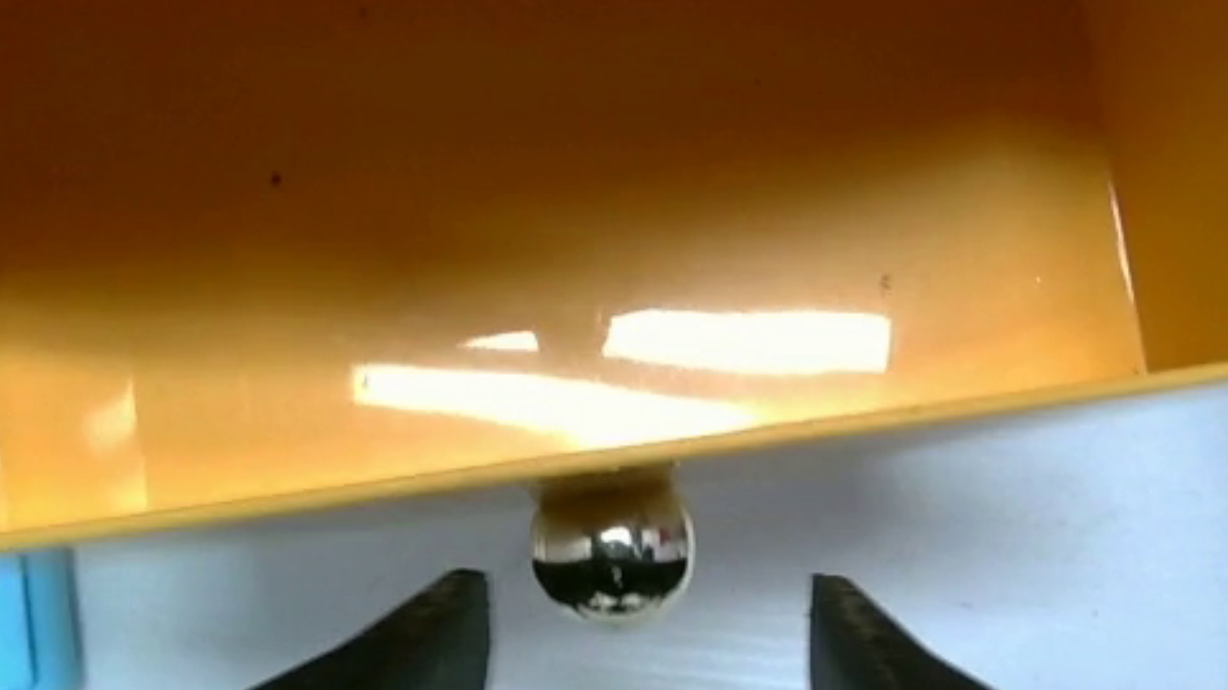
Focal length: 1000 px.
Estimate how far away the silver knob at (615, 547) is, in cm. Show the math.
True size ≈ 2.1 cm
Opposite edges: (533, 547), (691, 547)
Size in the image = 691 − 533 = 158 px
Distance from the camera = focal length × true size / size in the image = 1000 × 2.1 / 158 = 13.3 cm
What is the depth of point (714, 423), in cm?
17.6
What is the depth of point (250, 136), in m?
0.168
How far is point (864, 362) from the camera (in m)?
0.178
